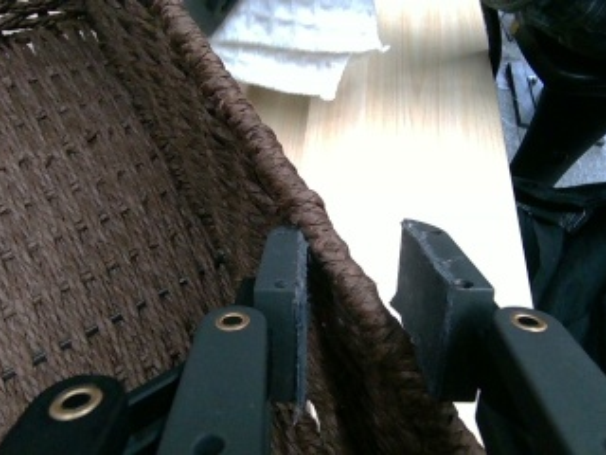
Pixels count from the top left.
What's the camera's distance to the spot at column 59, row 364? A rough figure will do.
=> Looks like 7 in.
In terms of distance from the camera, by what margin does the spot at column 485, row 156 exceed the spot at column 133, row 84? A rough figure will do.
=> Around 2 in deeper.
Which object has the greater depth, the spot at column 17, row 217 or the spot at column 216, row 165?
=> The spot at column 17, row 217.
Given 20 in, is the spot at column 408, row 114 nearer the camera than that?
=> yes
Depth of the spot at column 213, row 116 from the viewer? A rough figure will do.
=> 6 in from the camera.
The spot at column 213, row 116 and the spot at column 408, row 114: distance? A rough figure will do.
=> It comes to 7 in.
